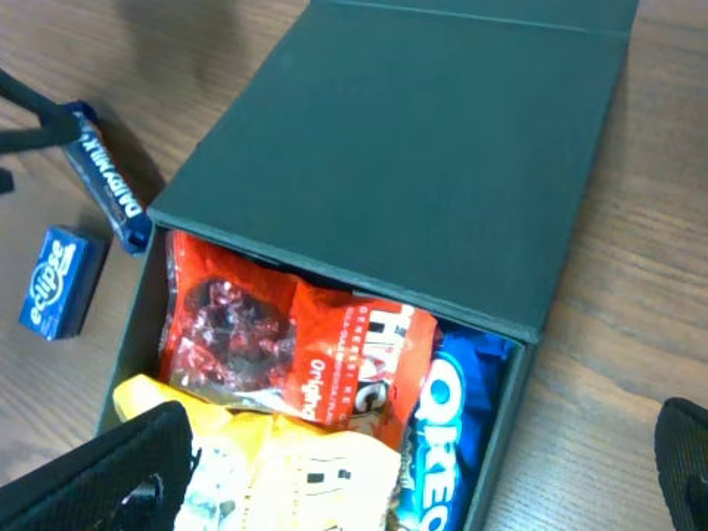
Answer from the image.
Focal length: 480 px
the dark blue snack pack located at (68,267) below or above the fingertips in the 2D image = above
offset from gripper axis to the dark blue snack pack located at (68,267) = 24.8cm left, 7.1cm down
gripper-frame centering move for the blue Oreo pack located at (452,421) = 1.6cm right, 9.1cm down
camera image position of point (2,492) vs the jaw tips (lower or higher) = lower
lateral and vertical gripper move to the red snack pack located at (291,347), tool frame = 6.3cm left, 6.7cm down
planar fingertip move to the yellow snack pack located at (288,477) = 5.9cm left, 10.8cm down
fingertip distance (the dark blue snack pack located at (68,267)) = 34.6cm
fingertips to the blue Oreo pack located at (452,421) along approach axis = 10.3cm
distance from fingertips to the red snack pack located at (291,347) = 15.8cm
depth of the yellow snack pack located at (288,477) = 21.7cm
